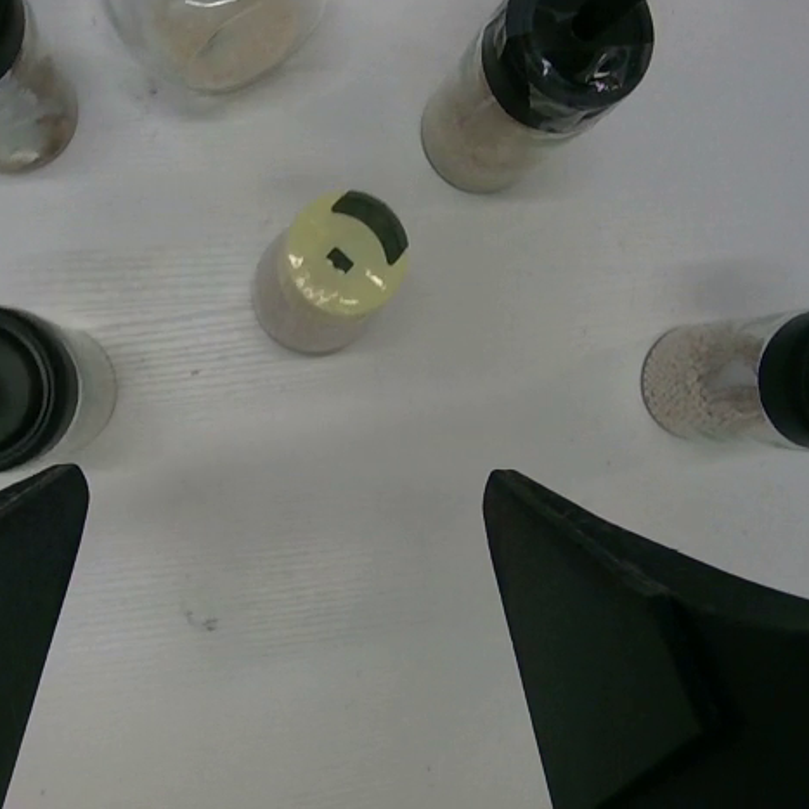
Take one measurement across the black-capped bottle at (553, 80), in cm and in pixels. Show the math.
Physical size ≈ 5.6 cm
Edge pixels: (486, 30), (600, 115)
Size in the image = √((600 − 486)² + (115 − 30)²) = 142 px
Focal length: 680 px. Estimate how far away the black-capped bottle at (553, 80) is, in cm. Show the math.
Depth = focal length × physical size / size in the image = 680 × 5.6 / 142 = 26.8 cm
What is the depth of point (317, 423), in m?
0.353
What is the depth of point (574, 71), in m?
0.255
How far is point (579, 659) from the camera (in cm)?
9.8
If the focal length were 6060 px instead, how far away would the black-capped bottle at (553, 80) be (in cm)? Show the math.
Depth = focal length × physical size / size in the image = 6060 × 5.6 / 142 = 239.0 cm
